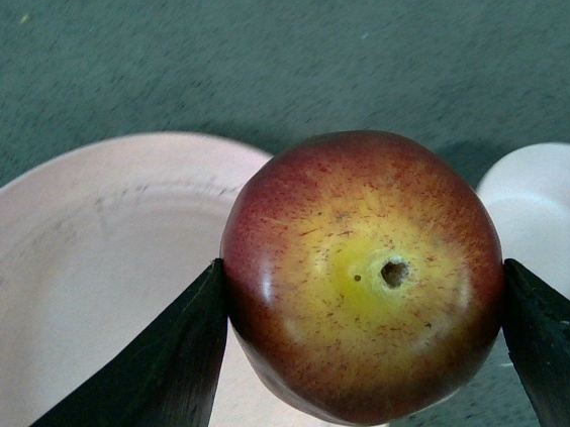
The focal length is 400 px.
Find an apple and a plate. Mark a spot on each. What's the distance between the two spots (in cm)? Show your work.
Apple: pixel (360, 249), depth ≈ 8.5 cm
Plate: pixel (113, 225), depth ≈ 22.0 cm
Offset in the image plane ≈ 12.3 cm
Depth offset = 22.0 - 8.5 = 13.5 cm
Distance = √(offset in the image plane² + depth offset²) = √(12.3² + 13.5²) = 18.3 cm
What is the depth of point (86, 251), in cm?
21.3
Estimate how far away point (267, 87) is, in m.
0.275
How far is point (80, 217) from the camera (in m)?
0.217
